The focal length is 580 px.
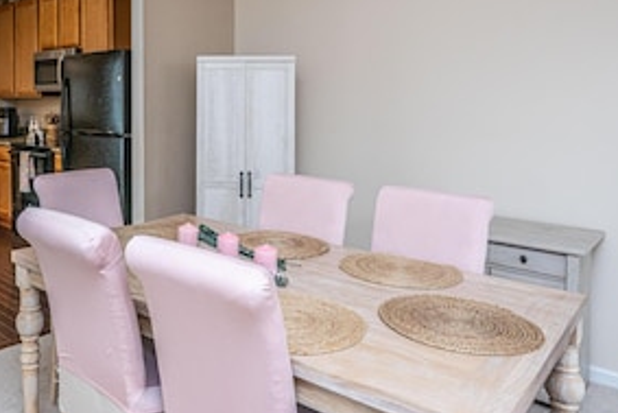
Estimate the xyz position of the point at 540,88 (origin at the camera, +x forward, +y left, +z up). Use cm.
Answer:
(323, -111, 62)

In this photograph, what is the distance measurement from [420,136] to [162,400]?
2.36 meters

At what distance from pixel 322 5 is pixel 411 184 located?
1257mm

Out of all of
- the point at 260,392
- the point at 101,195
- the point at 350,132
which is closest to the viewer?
the point at 260,392

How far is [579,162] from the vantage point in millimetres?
3207

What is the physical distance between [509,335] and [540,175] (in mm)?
1817

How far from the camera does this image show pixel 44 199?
2.41 metres

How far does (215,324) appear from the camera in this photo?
1.32 meters

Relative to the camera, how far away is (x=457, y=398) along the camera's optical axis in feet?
4.40

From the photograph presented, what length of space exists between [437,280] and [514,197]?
1469mm

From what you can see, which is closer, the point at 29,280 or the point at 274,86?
the point at 29,280

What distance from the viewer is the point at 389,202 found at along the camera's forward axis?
8.16ft

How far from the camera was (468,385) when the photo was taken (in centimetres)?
140

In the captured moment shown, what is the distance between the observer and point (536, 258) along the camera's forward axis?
3.02m

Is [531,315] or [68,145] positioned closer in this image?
[531,315]

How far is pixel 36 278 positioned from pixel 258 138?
1899 mm

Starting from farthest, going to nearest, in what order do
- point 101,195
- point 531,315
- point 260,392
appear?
point 101,195
point 531,315
point 260,392

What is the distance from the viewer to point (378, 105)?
368 cm

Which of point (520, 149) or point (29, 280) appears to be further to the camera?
point (520, 149)

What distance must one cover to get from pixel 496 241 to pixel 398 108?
98 centimetres

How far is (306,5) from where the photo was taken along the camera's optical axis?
3.83 m

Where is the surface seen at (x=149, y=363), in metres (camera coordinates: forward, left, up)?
(1.92, 0.53, -0.50)

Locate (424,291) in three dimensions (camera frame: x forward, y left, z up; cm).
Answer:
(198, -32, -24)
